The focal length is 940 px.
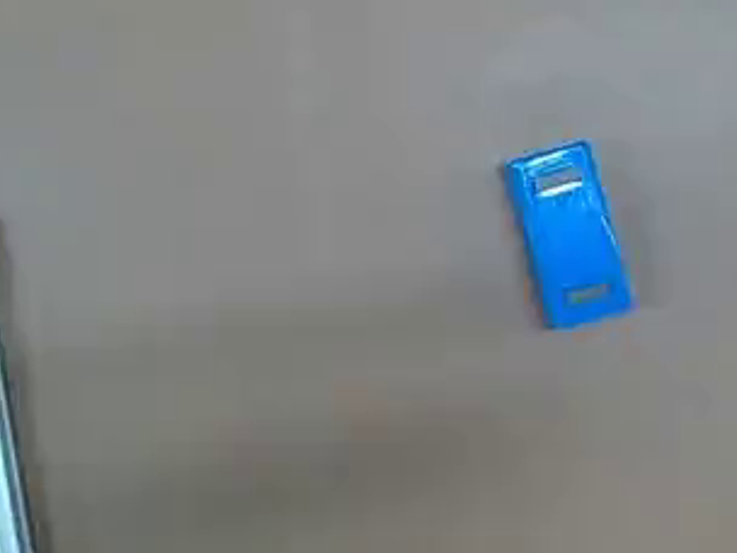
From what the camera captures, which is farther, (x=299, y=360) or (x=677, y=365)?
(x=299, y=360)

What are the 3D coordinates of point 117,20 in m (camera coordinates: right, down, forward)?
(-0.154, -0.161, 0.620)

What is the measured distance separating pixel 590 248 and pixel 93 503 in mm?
367

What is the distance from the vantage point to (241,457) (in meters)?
0.64

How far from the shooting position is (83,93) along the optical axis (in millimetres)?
628

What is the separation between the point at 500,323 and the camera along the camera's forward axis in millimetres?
600

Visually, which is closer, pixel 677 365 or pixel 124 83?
pixel 677 365

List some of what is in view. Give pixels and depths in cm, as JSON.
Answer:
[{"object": "eraser", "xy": [566, 234], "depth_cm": 55.5}]

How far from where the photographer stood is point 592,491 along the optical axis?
1.974ft

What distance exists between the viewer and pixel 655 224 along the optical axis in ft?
1.90

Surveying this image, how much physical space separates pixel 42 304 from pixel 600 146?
14.66 inches

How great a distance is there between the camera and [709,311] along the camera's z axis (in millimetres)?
579

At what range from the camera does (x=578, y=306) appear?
1.843 ft

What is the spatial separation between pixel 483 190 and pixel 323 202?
0.335ft

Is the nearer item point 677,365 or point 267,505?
point 677,365

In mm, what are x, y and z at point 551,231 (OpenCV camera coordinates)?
(111, -27, 557)

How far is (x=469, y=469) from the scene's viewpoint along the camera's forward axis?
0.61 m

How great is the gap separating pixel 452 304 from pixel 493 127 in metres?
0.12
